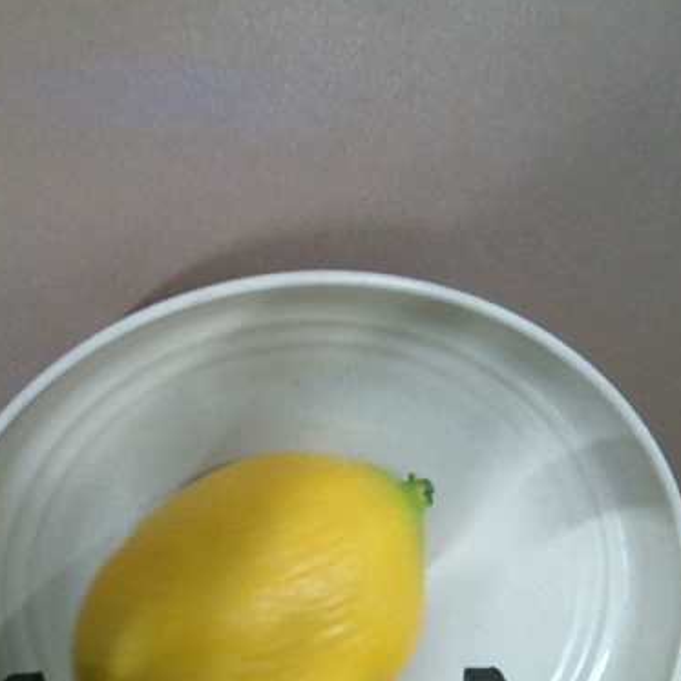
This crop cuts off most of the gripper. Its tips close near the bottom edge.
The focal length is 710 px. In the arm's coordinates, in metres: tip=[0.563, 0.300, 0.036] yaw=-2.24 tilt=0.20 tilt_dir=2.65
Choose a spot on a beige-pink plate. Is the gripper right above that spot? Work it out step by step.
Beige-pink plate: pixel (537, 457)
Where the gripper would land: (256, 680)
Error right in the picture ≈ 0.075 m
Error up in the picture ≈ 0.040 m
Picture right, in the arm's axes = (cos(yaw), sin(yaw)) = (cos(-2.24), sin(-2.24)) = (-0.620, -0.784)
Picture up, in the arm's axes = (-sin(yaw), cos(yaw)) = (0.784, -0.620)
Move = error right * picture right + error up * picture up = 0.075 * (-0.620, -0.784) + 0.040 * (0.784, -0.620) = (-0.015, -0.084) m
Goal = tip + move = (0.563, 0.300) + (-0.015, -0.084) = (0.548, 0.216) m
Distance to move = sqrt((-0.015)^2 + (-0.084)^2) = 0.085 m
Lined up (within 0.02 m)? 0.085 >= 0.02, so no
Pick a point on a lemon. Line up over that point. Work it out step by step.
Lemon: pixel (256, 621)
Where the gripper would land: (256, 680)
Error right in the picture ≈ 0.001 m
Error up in the picture ≈ 0.024 m
Picture right, in the arm's axes = (cos(yaw), sin(yaw)) = (cos(-2.24), sin(-2.24)) = (-0.620, -0.784)
Picture up, in the arm's axes = (-sin(yaw), cos(yaw)) = (0.784, -0.620)
Move = error right * picture right + error up * picture up = 0.001 * (-0.620, -0.784) + 0.024 * (0.784, -0.620) = (0.018, -0.016) m
Goal = tip + move = (0.563, 0.300) + (0.018, -0.016) = (0.581, 0.284) m
Distance to move = sqrt(0.018^2 + (-0.016)^2) = 0.024 m
Lined up to begin with (within 0.02 m)? 0.024 >= 0.02, so no
